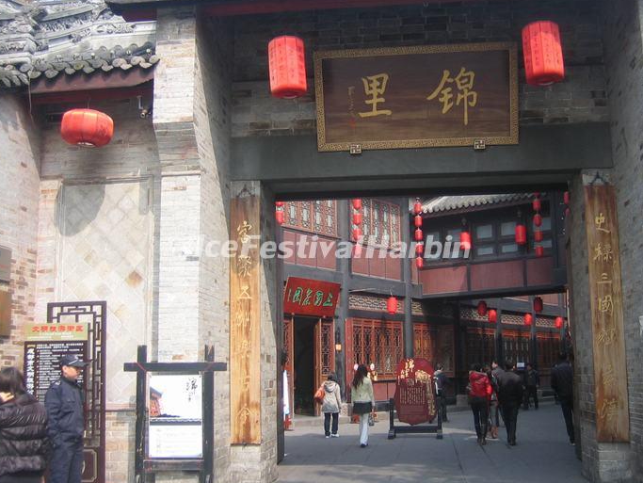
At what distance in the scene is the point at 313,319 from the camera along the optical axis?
18728 mm

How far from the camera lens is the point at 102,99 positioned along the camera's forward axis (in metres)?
8.63

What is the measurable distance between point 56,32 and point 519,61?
25.0 ft

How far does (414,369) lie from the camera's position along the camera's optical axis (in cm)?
1381

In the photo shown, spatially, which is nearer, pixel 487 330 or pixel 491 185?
pixel 491 185

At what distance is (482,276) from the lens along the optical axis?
20.6 metres

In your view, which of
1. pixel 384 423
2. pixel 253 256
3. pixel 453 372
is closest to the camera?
pixel 253 256

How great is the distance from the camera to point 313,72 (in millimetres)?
9062

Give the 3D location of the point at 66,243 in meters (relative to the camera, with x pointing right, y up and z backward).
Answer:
(-3.16, -0.02, -8.87)

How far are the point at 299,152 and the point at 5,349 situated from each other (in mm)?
4183

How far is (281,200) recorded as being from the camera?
10.5 m

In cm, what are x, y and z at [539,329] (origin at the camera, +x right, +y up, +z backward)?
(874, -350, -2832)

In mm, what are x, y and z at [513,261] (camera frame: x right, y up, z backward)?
(5365, -552, -19792)

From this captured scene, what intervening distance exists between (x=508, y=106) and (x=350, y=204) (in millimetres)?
11330

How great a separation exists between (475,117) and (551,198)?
380 inches

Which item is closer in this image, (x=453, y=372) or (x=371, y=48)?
(x=371, y=48)

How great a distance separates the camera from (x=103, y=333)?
8221 mm

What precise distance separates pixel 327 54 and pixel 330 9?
0.83 metres

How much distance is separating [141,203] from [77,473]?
11.7 ft

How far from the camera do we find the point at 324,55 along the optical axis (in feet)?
29.0

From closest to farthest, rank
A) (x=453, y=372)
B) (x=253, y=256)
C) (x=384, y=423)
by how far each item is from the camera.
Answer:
(x=253, y=256) → (x=384, y=423) → (x=453, y=372)

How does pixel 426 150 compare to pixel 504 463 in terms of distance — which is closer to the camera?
pixel 426 150

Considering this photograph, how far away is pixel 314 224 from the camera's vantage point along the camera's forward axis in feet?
61.4
